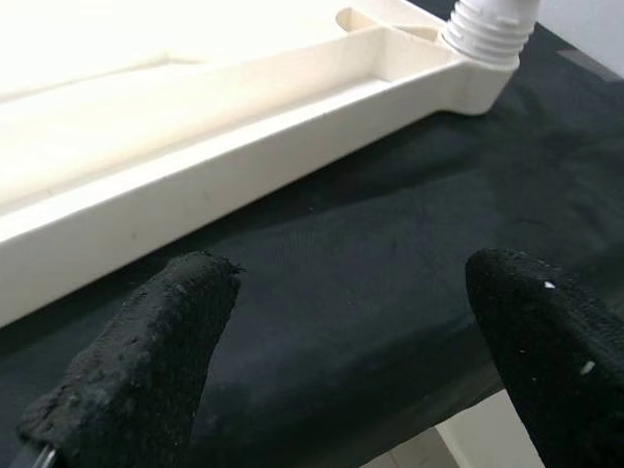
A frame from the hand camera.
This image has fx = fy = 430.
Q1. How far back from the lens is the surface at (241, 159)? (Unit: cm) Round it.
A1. Roughly 18 cm.

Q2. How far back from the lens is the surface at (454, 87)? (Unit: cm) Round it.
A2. Roughly 28 cm.

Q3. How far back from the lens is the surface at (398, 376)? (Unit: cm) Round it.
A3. Roughly 17 cm.

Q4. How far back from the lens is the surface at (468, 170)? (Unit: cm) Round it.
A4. Roughly 25 cm.

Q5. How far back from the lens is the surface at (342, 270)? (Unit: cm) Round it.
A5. Roughly 18 cm.

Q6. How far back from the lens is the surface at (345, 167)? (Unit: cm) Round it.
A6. Roughly 23 cm.

